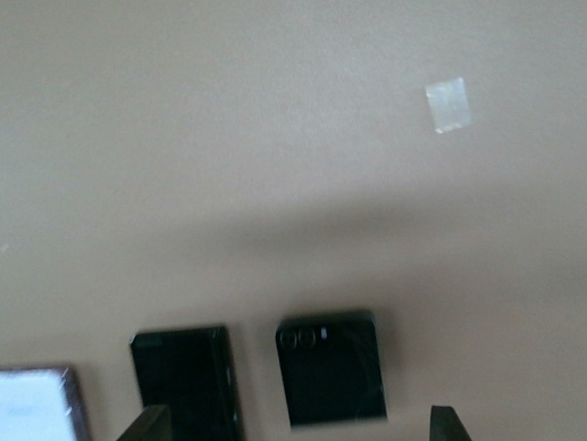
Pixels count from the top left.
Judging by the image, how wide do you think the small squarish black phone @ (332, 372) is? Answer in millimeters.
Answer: 69 millimeters
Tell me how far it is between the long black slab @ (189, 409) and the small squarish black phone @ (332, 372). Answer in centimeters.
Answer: 11.4 centimeters
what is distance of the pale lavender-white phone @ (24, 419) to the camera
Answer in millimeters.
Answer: 332 millimeters
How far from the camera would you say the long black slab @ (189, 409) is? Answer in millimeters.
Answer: 329 millimeters
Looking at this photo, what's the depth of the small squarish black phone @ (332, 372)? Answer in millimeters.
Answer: 312 millimeters
